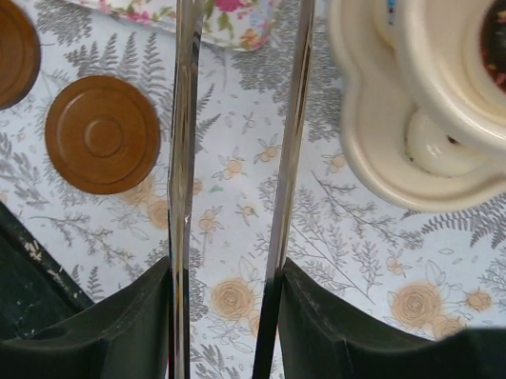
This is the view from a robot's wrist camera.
- Based on the photo, is the round brown saucer at pixel 102,134 too wide to grip with fingers that open to 8 inches? Return a boolean.
- false
- quick one: does the round brown saucer at pixel 102,134 move right or left to get to the floral tray at pixel 240,9?
- right
- The floral tray at pixel 240,9 remains still. In the picture, must the round brown saucer at pixel 102,134 travel down or up to get to it?
- up
